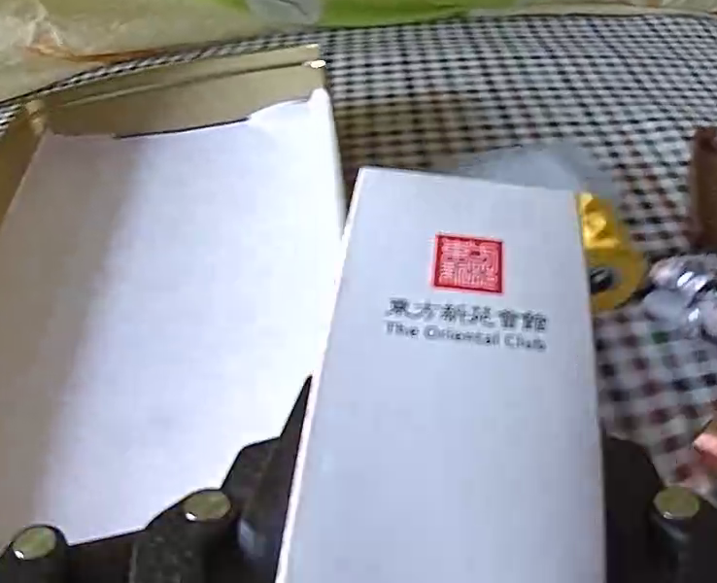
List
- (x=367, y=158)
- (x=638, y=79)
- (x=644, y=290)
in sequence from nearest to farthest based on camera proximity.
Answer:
(x=644, y=290)
(x=367, y=158)
(x=638, y=79)

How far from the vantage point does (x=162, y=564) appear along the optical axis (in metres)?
0.068

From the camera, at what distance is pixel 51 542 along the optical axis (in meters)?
0.073

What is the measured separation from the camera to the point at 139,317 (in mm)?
246

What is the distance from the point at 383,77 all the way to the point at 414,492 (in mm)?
371

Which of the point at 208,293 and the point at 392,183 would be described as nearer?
the point at 392,183

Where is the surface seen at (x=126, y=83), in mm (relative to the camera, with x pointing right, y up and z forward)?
(-155, 131, 350)

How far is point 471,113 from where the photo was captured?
1.165 feet

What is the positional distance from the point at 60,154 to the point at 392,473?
1.143 ft

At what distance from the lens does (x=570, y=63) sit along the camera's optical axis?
396 mm

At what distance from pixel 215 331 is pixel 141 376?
3.6cm

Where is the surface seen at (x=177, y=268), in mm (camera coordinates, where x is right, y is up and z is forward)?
(-84, 9, 267)

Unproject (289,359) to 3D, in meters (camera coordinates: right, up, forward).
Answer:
(-0.027, -0.026, 0.224)

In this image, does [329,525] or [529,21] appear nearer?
[329,525]

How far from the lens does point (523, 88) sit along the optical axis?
376 mm

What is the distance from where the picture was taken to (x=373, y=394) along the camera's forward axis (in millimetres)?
78

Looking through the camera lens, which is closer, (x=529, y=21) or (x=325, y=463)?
(x=325, y=463)

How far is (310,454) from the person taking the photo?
0.242 feet

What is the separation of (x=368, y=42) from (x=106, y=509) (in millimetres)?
393

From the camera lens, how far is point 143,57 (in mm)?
461

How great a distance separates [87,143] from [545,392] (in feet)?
1.166

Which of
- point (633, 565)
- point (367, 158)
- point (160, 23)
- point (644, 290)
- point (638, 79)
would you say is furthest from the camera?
point (160, 23)

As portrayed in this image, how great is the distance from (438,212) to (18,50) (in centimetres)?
48.4
